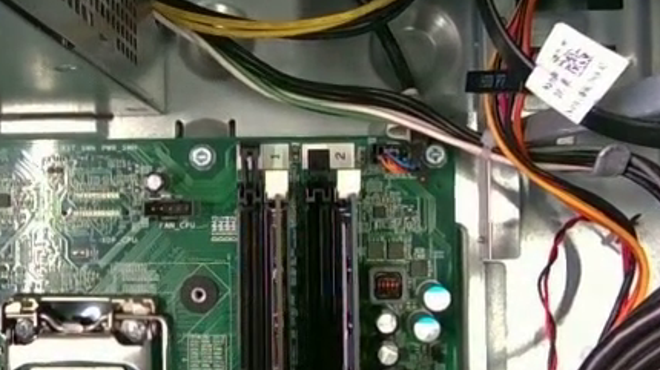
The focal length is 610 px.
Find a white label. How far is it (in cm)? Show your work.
Pixel: (576, 69)
Edge pixels: (539, 55), (604, 92)
Apparent size = sqrt((604 - 539)^2 + (92 - 55)^2) = 75 px
Physical size ≈ 1.3 cm
Depth = focal length * physical size / apparent size = 610 * 1.3 / 75 = 10.6 cm
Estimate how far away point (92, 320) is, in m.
0.191
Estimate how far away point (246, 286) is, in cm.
17.3
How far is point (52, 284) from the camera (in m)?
0.194
